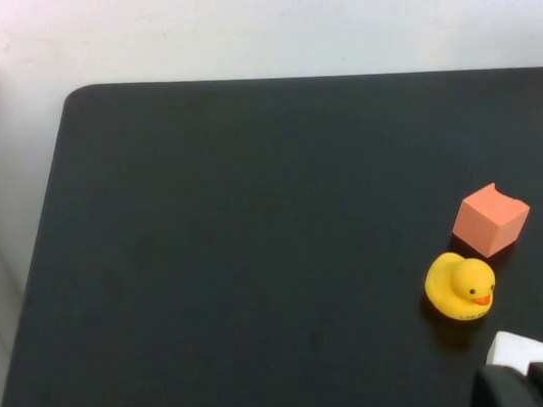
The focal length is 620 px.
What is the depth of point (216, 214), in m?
0.551
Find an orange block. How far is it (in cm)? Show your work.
Position in the image: (490, 220)
Endpoints: (462, 203), (517, 237)
Apparent size = √((517 - 462)² + (237 - 203)²) = 65 px
Physical size ≈ 5.6 cm
Depth = focal length · physical size / apparent size = 620 · 5.6 / 65 = 53.4 cm
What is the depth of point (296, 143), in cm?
63.3
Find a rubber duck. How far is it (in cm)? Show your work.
Position in the image: (460, 283)
Endpoints: (425, 278), (492, 296)
Apparent size = √((492 - 425)² + (296 - 278)²) = 69 px
Physical size ≈ 5.2 cm
Depth = focal length · physical size / apparent size = 620 · 5.2 / 69 = 46.7 cm
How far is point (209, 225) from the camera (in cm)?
54.1
